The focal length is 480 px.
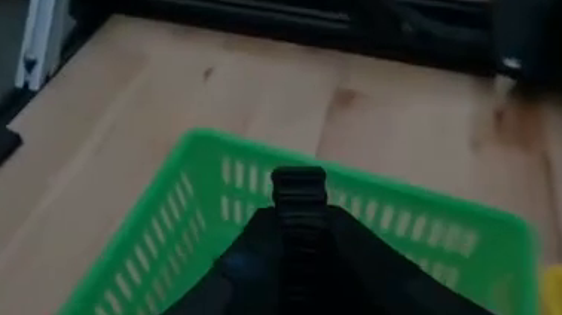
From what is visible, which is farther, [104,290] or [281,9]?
[281,9]

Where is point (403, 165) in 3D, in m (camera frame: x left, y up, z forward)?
(-0.072, -0.005, 0.292)

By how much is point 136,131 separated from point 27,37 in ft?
0.338

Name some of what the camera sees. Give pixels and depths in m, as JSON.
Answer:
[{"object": "green tray", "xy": [216, 225], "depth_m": 0.247}]

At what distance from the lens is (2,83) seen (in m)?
0.320

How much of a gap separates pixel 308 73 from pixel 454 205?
17.6 cm

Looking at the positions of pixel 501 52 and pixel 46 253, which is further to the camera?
pixel 501 52

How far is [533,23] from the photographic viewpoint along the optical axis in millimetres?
346

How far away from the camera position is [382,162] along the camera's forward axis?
0.963ft

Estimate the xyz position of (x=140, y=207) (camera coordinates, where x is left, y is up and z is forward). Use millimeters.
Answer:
(57, -20, 191)

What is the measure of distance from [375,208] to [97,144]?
173 millimetres

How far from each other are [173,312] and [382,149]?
0.253 metres

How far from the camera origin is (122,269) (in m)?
0.183

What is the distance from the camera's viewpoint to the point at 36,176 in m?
0.269

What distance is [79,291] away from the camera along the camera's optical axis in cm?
16.4

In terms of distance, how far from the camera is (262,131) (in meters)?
0.306

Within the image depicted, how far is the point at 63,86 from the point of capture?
32.4 cm

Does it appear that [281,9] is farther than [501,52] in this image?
Yes
